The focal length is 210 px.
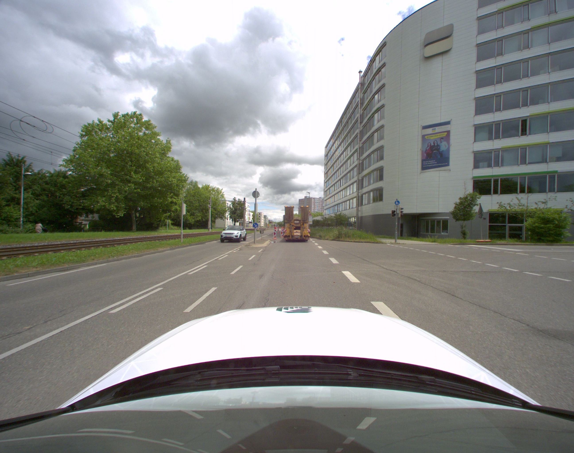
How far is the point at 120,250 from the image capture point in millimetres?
11174

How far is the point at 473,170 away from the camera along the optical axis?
87.2 ft

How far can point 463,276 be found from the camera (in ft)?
21.4

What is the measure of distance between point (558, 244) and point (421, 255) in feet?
41.8

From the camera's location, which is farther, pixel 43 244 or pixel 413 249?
pixel 43 244

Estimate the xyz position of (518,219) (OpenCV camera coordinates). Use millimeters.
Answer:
(21075, -495, 19859)

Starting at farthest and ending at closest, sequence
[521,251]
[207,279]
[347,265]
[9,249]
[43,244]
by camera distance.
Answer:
[43,244] > [9,249] > [521,251] > [347,265] > [207,279]

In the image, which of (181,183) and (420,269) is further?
(181,183)

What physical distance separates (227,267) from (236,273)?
4.02 ft

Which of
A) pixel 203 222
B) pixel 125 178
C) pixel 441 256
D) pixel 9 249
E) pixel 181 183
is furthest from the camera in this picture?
pixel 203 222

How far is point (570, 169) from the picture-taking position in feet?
74.2

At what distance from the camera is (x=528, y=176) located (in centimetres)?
2430

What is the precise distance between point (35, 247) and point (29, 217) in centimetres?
1681

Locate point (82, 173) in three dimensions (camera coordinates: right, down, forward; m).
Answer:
(-27.06, -6.60, 27.92)

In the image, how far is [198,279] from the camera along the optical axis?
6.13 meters

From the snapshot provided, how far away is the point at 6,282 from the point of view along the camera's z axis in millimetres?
5887

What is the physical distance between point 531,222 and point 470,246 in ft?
19.4

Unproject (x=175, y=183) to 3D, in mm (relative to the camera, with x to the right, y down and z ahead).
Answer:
(-17779, -6263, 33031)

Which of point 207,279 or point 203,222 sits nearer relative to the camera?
point 207,279

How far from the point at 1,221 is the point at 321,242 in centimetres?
3439

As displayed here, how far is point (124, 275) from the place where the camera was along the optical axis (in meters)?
6.68

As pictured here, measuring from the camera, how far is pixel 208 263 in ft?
29.2

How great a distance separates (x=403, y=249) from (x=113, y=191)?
3382 cm
